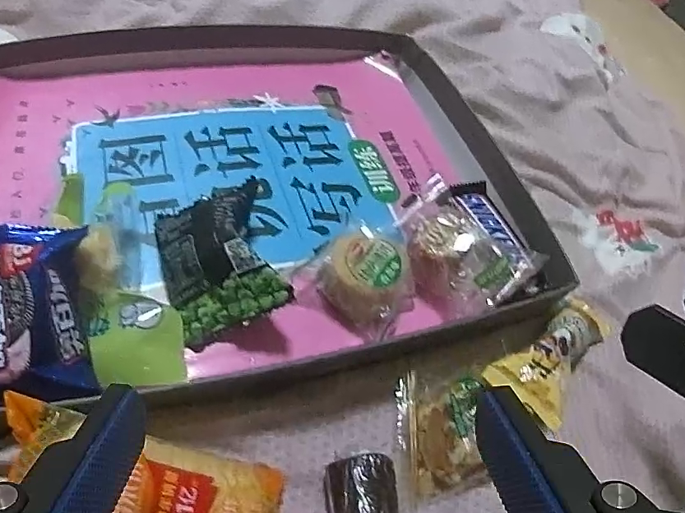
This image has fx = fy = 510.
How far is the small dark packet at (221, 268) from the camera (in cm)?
22.2
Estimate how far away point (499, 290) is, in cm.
22.9
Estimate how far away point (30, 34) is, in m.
0.29
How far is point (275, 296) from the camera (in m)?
0.20
